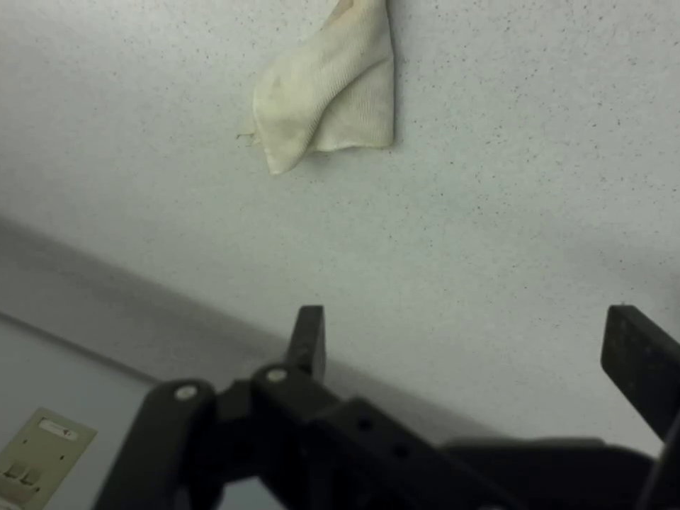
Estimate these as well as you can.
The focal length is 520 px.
[request] Looking at this photo, is point (153, 69) farther from the camera than point (652, 22)?
[reply] Yes
[request] how far away is point (440, 183) from the camera in this shot
In millimetres, please. A rough figure will do. Digits only.
[reply] 485
[request] Which one is closer to the lens, point (192, 22) or point (92, 195), in this image?
[reply] point (192, 22)
